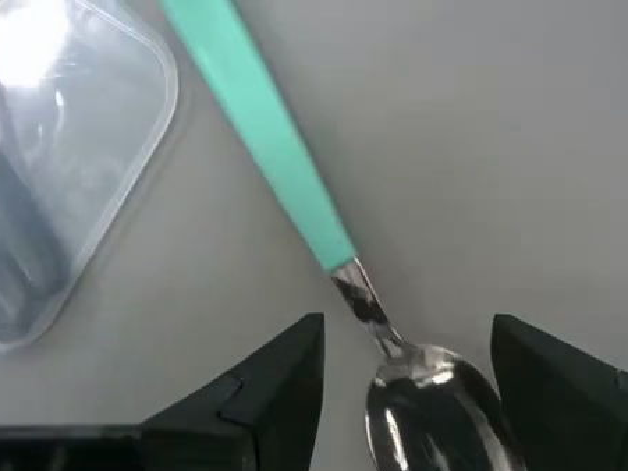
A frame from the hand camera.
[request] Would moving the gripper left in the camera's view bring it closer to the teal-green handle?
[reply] yes
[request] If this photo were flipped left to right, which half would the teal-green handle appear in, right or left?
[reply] right
